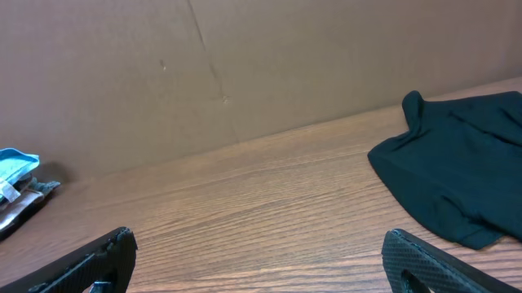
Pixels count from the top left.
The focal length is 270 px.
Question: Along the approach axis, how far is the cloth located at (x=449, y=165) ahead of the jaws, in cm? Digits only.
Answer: 24.4

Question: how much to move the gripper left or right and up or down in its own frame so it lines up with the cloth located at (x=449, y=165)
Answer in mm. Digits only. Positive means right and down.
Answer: [258, 102]

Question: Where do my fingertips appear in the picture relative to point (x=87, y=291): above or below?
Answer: above

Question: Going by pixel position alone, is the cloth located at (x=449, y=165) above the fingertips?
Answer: yes

